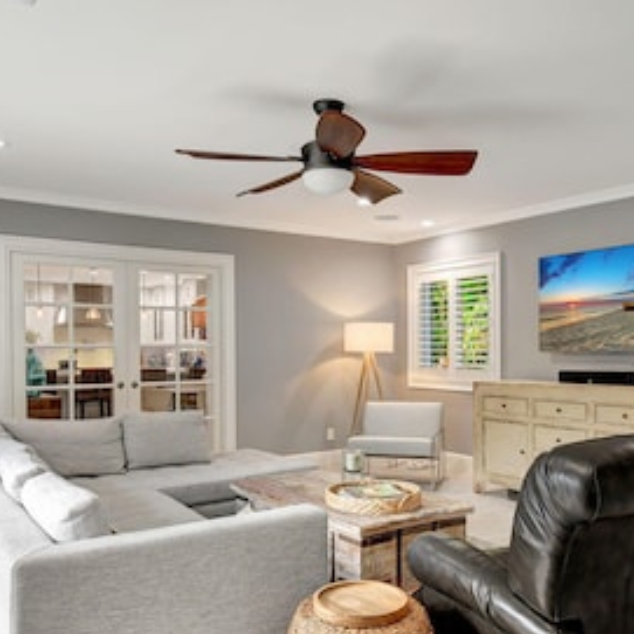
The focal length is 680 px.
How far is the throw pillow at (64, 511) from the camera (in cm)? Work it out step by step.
Endpoints: (21, 506), (102, 506)
Actual span ≈ 25.5 cm
Span in the image = 102 - 21 = 81 px
Depth = focal length * actual span / span in the image = 680 * 25.5 / 81 = 214.1 cm
